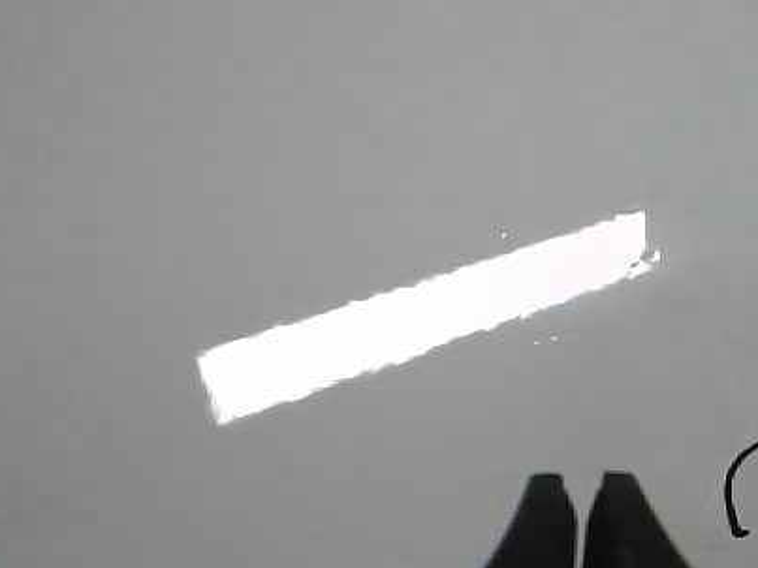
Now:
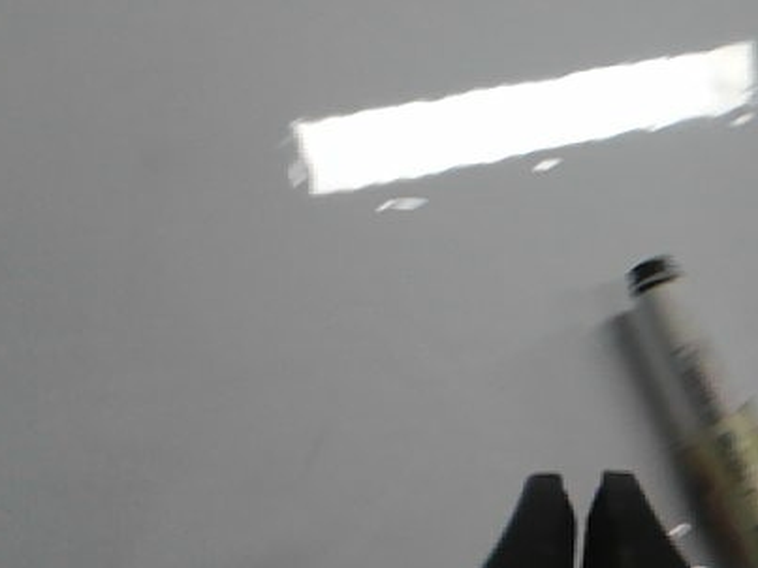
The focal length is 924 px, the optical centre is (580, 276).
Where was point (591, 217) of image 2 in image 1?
[460, 490]
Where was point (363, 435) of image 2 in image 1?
out of view
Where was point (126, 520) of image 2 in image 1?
out of view
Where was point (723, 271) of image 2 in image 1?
hidden
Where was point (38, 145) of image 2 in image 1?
out of view
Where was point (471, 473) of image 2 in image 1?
out of view
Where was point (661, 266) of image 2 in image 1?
hidden
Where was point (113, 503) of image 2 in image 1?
out of view
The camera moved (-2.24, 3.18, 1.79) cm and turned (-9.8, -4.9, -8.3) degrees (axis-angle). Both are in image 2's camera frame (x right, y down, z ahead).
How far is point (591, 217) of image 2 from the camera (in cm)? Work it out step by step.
In image 1: (460, 490)
Lens distortion: small
With the camera's turn undone = (460, 490) rotated by (9.8, 4.9, 8.3) degrees = (524, 314)
Shift in y = 314 − 217 = 97 px
Pixels from centre = 314 − 276 = 38 px
Depth = (focal length × move down − pixels from centre × move ahead) / shift = (924 × 3.18 − 38 × 1.79) / 97 = (2938.32 − 68.02) / 97 = 2870.3 / 97 = 29.6 cm
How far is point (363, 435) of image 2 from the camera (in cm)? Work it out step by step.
In image 1: out of view, so can't triangulate
Depth by eye ≈ 25.7 cm
